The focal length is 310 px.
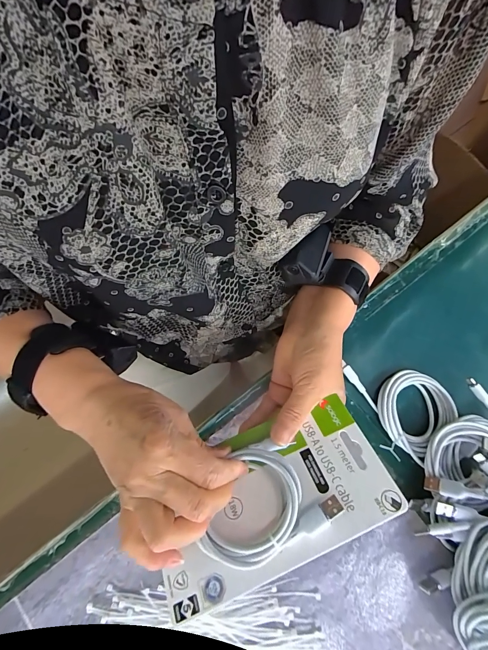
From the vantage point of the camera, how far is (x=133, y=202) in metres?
0.175

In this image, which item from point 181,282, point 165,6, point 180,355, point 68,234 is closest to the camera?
point 165,6

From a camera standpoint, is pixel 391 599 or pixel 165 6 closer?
pixel 165 6

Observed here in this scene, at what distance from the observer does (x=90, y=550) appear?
29.2 cm

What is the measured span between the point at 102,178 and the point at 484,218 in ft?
1.494

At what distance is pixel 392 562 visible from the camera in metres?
0.301

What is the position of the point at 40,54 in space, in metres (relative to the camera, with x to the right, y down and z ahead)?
(-0.085, -0.113, 0.130)

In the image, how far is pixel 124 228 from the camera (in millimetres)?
186

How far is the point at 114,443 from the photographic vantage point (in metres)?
0.228

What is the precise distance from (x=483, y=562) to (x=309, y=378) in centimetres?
21.0

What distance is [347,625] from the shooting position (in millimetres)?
286

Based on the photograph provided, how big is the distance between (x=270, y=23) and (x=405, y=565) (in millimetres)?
426

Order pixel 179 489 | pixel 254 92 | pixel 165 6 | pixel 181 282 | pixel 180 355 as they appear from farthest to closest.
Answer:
pixel 180 355
pixel 181 282
pixel 179 489
pixel 254 92
pixel 165 6

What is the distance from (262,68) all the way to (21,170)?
127 mm

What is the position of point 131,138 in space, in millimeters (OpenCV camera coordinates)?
(-55, -92, 154)

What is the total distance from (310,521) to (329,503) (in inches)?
0.72

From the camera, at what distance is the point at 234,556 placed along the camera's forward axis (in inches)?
8.51

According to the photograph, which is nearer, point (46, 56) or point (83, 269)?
point (46, 56)

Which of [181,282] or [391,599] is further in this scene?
[391,599]

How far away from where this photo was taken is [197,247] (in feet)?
0.754

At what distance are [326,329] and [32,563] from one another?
1.145ft

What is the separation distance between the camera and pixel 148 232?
0.192 meters

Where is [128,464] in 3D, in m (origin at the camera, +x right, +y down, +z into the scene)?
(-0.078, 0.095, 0.212)
